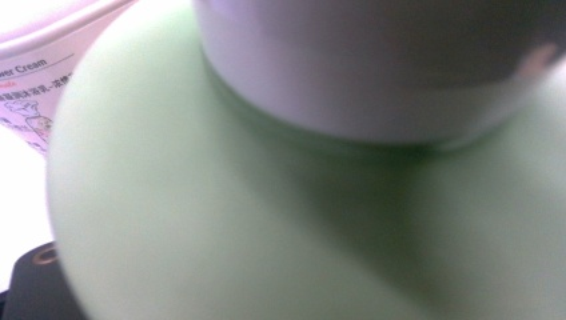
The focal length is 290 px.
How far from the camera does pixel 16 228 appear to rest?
21.9cm

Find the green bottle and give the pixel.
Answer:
(267, 220)

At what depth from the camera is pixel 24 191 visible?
0.236 meters

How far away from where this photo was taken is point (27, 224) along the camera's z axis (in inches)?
8.70

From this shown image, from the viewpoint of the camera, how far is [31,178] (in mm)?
242

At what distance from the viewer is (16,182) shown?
24.0 centimetres
